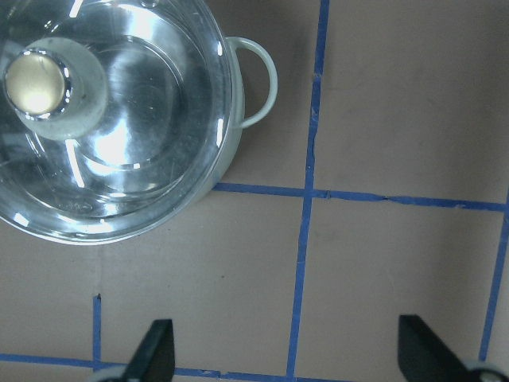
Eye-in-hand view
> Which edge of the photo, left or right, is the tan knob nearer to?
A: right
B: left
B
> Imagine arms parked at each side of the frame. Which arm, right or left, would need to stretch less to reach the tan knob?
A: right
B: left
B
